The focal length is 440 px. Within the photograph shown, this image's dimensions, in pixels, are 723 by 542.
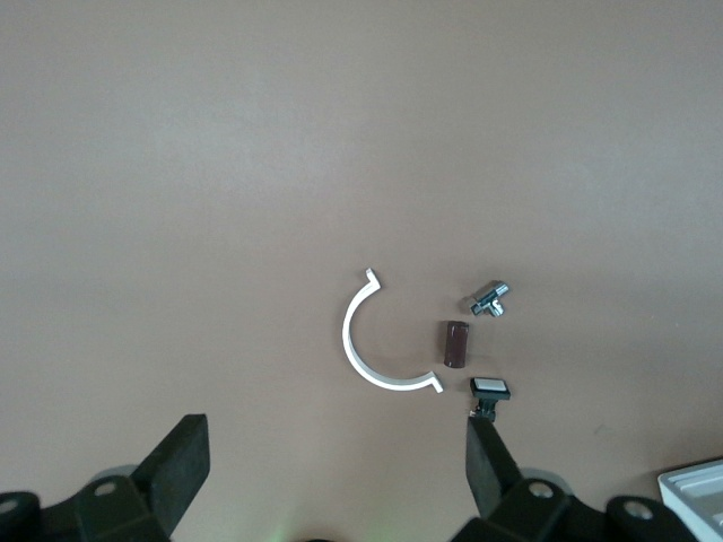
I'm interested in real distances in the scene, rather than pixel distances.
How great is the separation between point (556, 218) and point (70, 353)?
28.81 inches

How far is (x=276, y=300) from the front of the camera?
627mm

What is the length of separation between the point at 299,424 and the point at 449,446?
226 mm

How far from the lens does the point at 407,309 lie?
0.621 m

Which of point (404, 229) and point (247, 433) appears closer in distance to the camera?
point (404, 229)

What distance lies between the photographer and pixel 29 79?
23.11 inches

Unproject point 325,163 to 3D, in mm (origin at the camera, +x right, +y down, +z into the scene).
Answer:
(-53, -152, 591)

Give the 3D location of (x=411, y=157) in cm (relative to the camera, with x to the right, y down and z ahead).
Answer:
(6.2, -15.8, 58.5)

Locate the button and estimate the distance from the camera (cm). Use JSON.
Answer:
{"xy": [489, 386], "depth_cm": 61.2}

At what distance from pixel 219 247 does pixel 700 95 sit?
2.187 ft

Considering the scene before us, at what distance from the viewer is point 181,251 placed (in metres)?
0.620

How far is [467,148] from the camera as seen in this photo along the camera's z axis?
580 mm

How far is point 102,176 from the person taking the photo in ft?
1.988

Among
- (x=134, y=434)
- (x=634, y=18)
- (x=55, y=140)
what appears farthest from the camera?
(x=134, y=434)

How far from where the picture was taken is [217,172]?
0.598 m

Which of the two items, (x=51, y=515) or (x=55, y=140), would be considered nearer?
(x=51, y=515)

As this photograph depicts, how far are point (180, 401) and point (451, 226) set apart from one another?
0.478 m

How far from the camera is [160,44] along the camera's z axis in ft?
1.879
